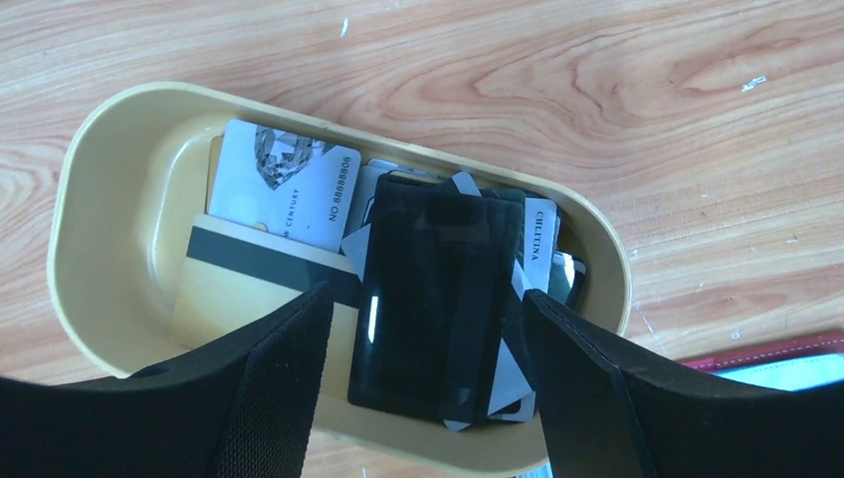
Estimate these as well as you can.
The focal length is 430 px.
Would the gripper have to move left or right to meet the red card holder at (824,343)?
Right.

